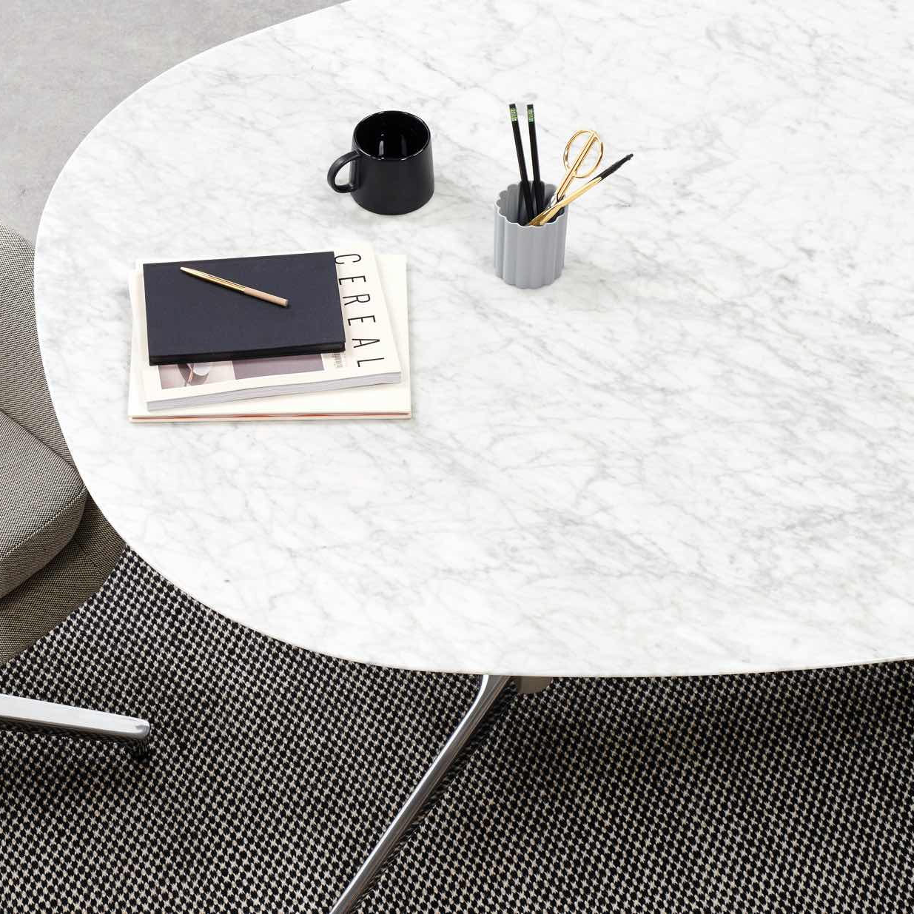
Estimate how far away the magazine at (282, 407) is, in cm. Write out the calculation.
Edges: (128, 382), (413, 377)
Actual span across the view: about 26.9 cm
Span in pixels = sqrt((413 - 128)^2 + (382 - 377)^2) = 285 px
Focal length: about 1630 px
Distance = focal length * actual span / span in pixels = 1630 * 26.9 / 285 = 153.8 cm
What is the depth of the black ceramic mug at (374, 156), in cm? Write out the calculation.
Edges: (326, 171), (433, 171)
Actual span across the view: about 11.2 cm
Span in pixels = 433 - 326 = 107 px
Distance = focal length * actual span / span in pixels = 1630 * 11.2 / 107 = 170.6 cm
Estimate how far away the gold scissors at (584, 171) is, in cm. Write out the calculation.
Edges: (534, 227), (628, 154)
Actual span across the view: about 12.4 cm
Span in pixels = sqrt((628 - 534)^2 + (227 - 154)^2) = 119 px
Distance = focal length * actual span / span in pixels = 1630 * 12.4 / 119 = 169.8 cm
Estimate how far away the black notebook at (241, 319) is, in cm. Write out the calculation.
Edges: (145, 317), (341, 303)
Actual span across the view: about 19.2 cm
Span in pixels = sqrt((341 - 145)^2 + (317 - 303)^2) = 196 px
Distance = focal length * actual span / span in pixels = 1630 * 19.2 / 196 = 159.7 cm
